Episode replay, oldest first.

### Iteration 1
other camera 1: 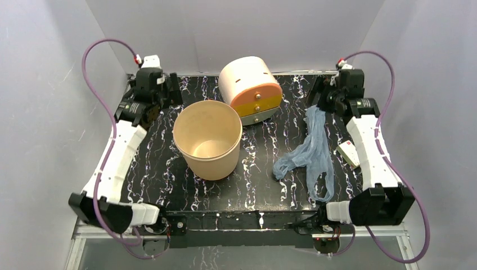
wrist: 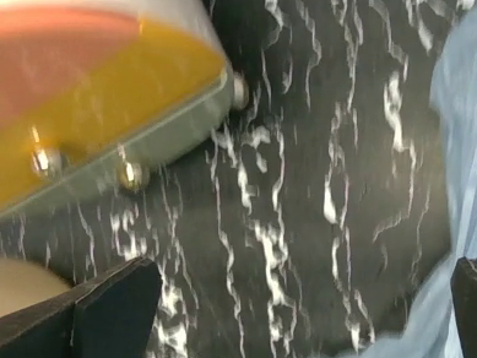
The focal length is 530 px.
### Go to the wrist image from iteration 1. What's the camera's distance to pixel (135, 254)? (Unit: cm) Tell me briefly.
The image puts pixel (135, 254) at a depth of 47.5 cm.

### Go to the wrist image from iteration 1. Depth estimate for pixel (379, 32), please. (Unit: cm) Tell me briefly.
The distance from the camera to pixel (379, 32) is 38.4 cm.


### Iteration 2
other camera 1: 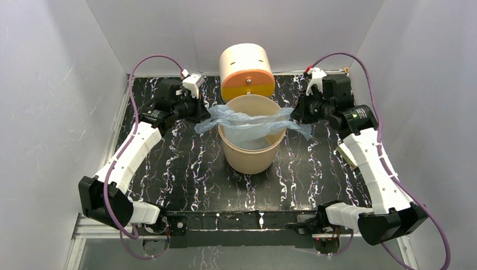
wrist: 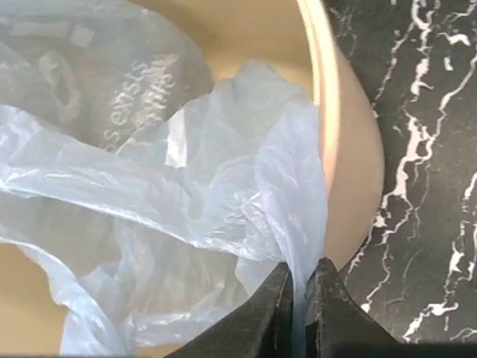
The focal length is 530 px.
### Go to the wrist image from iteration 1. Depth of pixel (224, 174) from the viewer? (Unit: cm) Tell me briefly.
The distance between the lens and pixel (224, 174) is 43.8 cm.

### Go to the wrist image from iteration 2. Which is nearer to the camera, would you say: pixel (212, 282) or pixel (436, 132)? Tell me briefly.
Depth-wise, of pixel (212, 282) and pixel (436, 132), the nearer is pixel (212, 282).

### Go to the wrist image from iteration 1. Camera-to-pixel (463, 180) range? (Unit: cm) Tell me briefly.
The distance between the lens and pixel (463, 180) is 28.5 cm.

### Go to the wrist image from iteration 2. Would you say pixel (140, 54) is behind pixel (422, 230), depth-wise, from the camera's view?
No

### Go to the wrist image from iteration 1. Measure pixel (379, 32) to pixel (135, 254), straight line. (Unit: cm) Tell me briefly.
The distance from pixel (379, 32) to pixel (135, 254) is 27.2 cm.

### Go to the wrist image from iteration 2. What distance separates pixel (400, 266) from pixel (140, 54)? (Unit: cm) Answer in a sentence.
In the real scene, pixel (400, 266) and pixel (140, 54) are separated by 24.0 cm, point to point.

